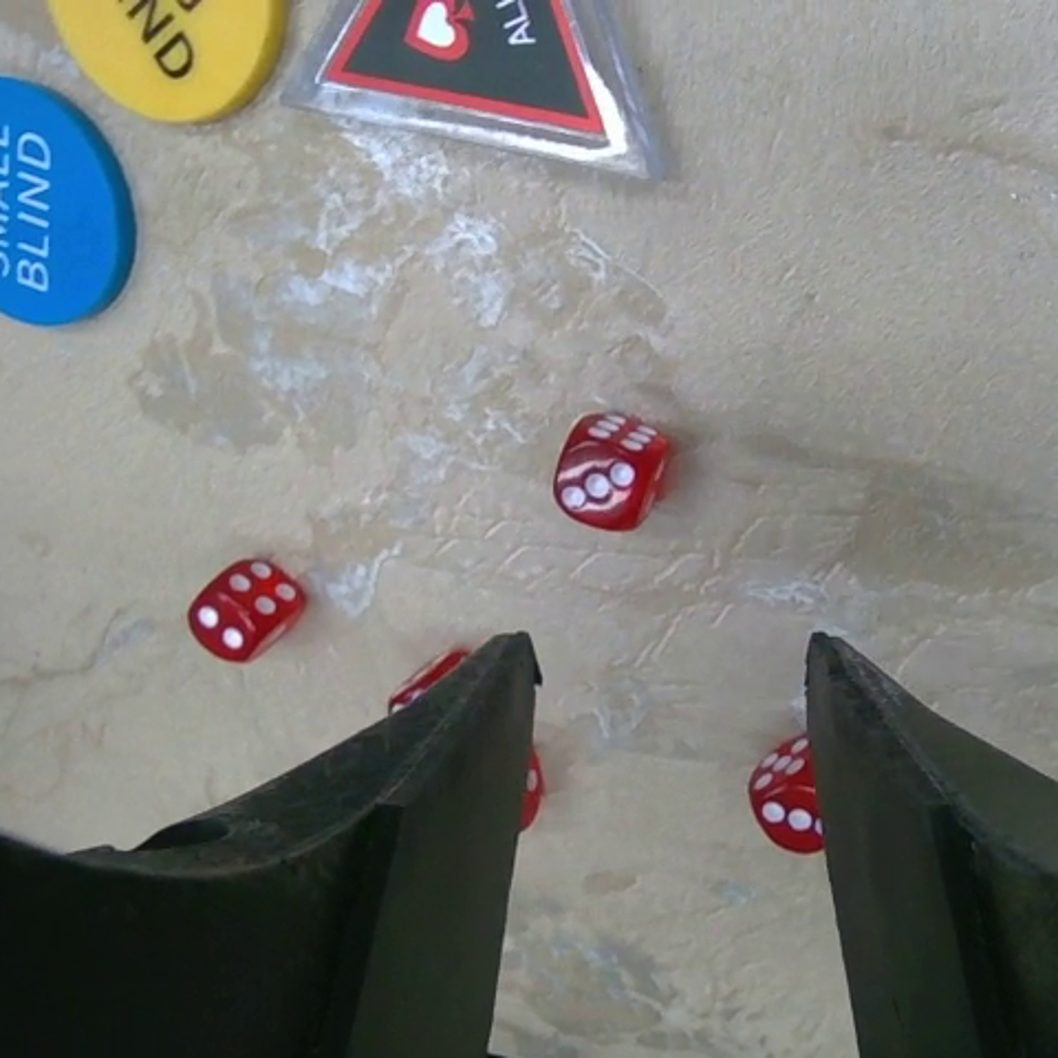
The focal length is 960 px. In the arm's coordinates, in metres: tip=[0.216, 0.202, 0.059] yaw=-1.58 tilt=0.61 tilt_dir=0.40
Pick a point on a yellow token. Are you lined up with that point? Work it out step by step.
Yellow token: at (179, 56)
Going straight down, the gripper lands at: (734, 604)
Offset right in the picture ≈ -0.105 m
Offset up in the picture ≈ 0.106 m
Picture right, in the arm's axes = (cos(yaw), sin(yaw)) = (cos(-1.58), sin(-1.58)) = (-0.009, -1.000)
Picture up, in the arm's axes = (-sin(yaw), cos(yaw)) = (1.000, -0.009)
Move = offset right * picture right + offset up * picture up = -0.105 * (-0.009, -1.000) + 0.106 * (1.000, -0.009) = (0.107, 0.104) m
Goal = tip + move = (0.216, 0.202) + (0.107, 0.104) = (0.323, 0.306) m
Length of the move = sqrt(0.107^2 + 0.104^2) = 0.149 m
Lined up (within 0.02 m)? 0.149 >= 0.02, so no
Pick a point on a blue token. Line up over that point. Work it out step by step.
Blue token: at (23, 188)
Going straight down, the gripper lands at: (734, 604)
Offset right in the picture ≈ -0.149 m
Offset up in the picture ≈ 0.084 m
Picture right, in the arm's axes = (cos(yaw), sin(yaw)) = (cos(-1.58), sin(-1.58)) = (-0.009, -1.000)
Picture up, in the arm's axes = (-sin(yaw), cos(yaw)) = (1.000, -0.009)
Move = offset right * picture right + offset up * picture up = -0.149 * (-0.009, -1.000) + 0.084 * (1.000, -0.009) = (0.085, 0.148) m
Goal = tip + move = (0.216, 0.202) + (0.085, 0.148) = (0.301, 0.350) m
Length of the move = sqrt(0.085^2 + 0.148^2) = 0.171 m
Lined up already (within 0.02 m)? 0.171 >= 0.02, so no
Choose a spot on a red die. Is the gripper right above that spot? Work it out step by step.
Red die: at (250, 605)
Going straight down, the gripper lands at: (734, 604)
Offset right in the picture ≈ -0.106 m
Offset up in the picture ≈ -0.005 m
Picture right, in the arm's axes = (cos(yaw), sin(yaw)) = (cos(-1.58), sin(-1.58)) = (-0.009, -1.000)
Picture up, in the arm's axes = (-sin(yaw), cos(yaw)) = (1.000, -0.009)
Move = offset right * picture right + offset up * picture up = -0.106 * (-0.009, -1.000) + (-0.005) * (1.000, -0.009) = (-0.004, 0.106) m
Goal = tip + move = (0.216, 0.202) + (-0.004, 0.106) = (0.212, 0.308) m
Length of the move = sqrt((-0.004)^2 + 0.106^2) = 0.106 m
Lined up (within 0.02 m)? 0.106 >= 0.02, so no
